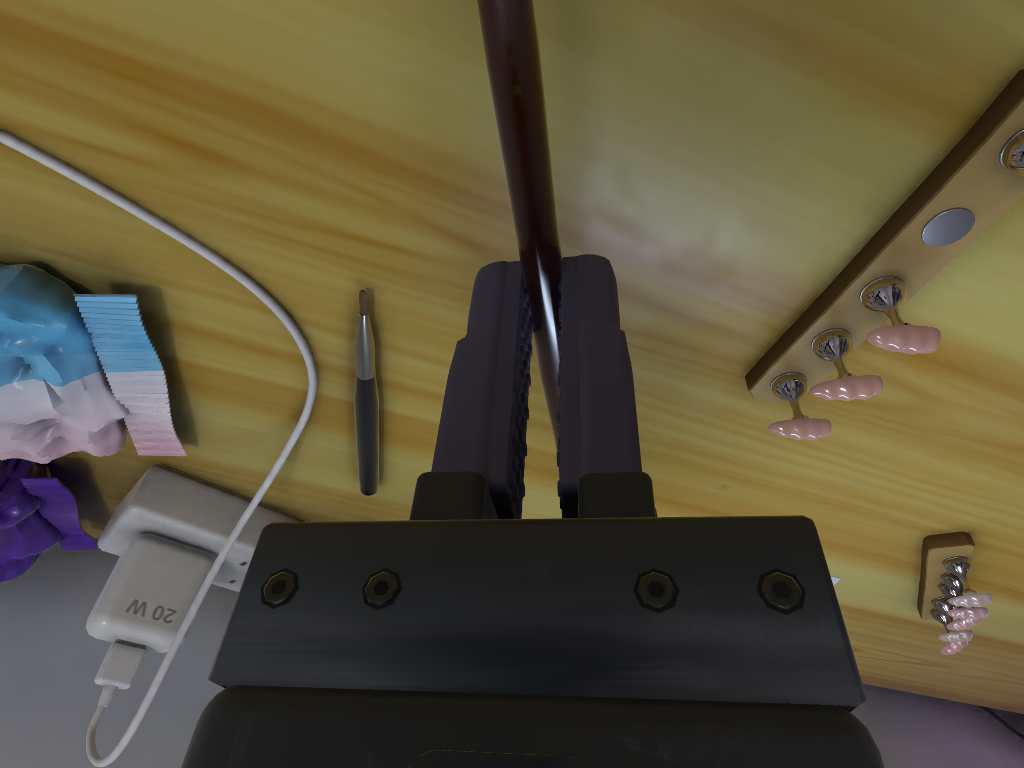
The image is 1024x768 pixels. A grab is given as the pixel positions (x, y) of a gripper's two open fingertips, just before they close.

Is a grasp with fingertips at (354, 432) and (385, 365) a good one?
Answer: No

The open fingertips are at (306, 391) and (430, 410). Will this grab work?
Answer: Yes

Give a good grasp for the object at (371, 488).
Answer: [[329, 398], [407, 410]]

